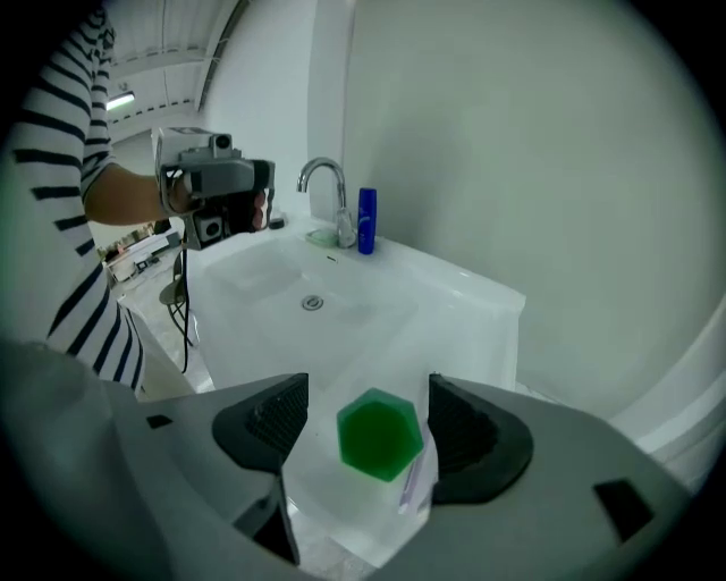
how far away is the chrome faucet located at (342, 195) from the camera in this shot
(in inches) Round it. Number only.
17

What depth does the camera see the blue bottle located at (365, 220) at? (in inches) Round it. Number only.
17

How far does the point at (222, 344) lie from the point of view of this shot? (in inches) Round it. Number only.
15

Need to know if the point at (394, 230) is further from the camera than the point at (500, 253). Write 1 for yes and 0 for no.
1

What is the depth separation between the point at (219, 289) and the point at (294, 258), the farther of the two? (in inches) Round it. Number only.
7

